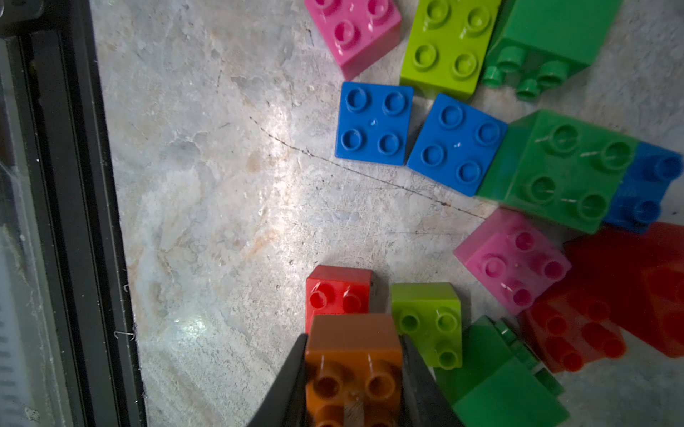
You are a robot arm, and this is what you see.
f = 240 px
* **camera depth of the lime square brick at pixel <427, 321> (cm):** 11
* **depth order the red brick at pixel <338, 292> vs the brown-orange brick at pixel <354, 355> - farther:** red brick
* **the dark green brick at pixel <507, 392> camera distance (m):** 0.10
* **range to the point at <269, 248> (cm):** 14
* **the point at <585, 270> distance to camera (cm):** 11
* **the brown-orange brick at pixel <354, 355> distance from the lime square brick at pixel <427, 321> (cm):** 5
